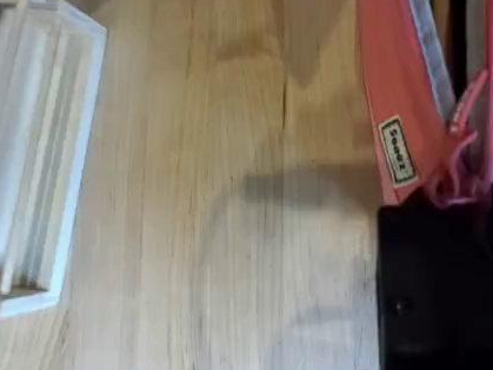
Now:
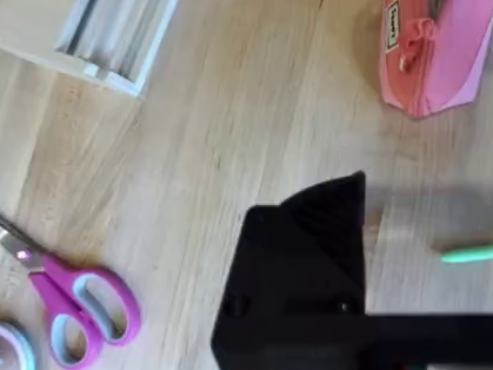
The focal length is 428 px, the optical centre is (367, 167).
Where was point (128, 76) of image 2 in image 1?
[37, 284]
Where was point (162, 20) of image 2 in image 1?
[70, 191]
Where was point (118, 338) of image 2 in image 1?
out of view
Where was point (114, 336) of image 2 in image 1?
out of view
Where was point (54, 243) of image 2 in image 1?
out of view
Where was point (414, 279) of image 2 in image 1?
out of view
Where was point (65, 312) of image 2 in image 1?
out of view
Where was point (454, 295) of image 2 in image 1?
out of view
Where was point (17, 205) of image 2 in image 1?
out of view
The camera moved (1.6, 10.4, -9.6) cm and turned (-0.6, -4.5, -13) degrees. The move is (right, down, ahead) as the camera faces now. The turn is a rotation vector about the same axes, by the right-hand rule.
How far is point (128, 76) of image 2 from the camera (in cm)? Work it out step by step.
Match in image 1: (37, 284)
Lens distortion: small
Corrected for the turn = (37, 284) rotated by (0.6, 4.5, 13) degrees = (72, 204)
Disparity in y = 204 - 76 = 128 px
Pixels from centre = 204 - 167 = 37 px
Depth = (focal length * move down - pixels from centre * move ahead) / disparity = (428 * 10.4 - 37 * (-9.6)) / 128 = (4451.2 - (-355.2)) / 128 = 4806.4 / 128 = 37.5 cm
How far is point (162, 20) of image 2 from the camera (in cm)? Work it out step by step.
Match in image 1: (70, 191)
Lens distortion: small
Corrected for the turn = (70, 191) rotated by (0.6, 4.5, 13) degrees = (120, 125)
Disparity in y = 125 - 20 = 105 px
Pixels from centre = 125 - 167 = -42 px
Depth = (focal length * move down - pixels from centre * move ahead) / disparity = (428 * 10.4 - (-42) * (-9.6)) / 105 = (4451.2 - 403.2) / 105 = 4048 / 105 = 38.6 cm
